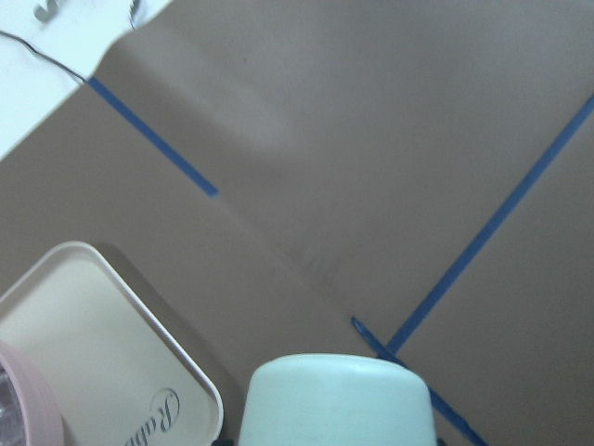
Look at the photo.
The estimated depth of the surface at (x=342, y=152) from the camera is 41.0 cm.
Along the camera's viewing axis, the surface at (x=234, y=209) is 40.2 cm out.
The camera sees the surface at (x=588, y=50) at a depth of 42.0 cm.
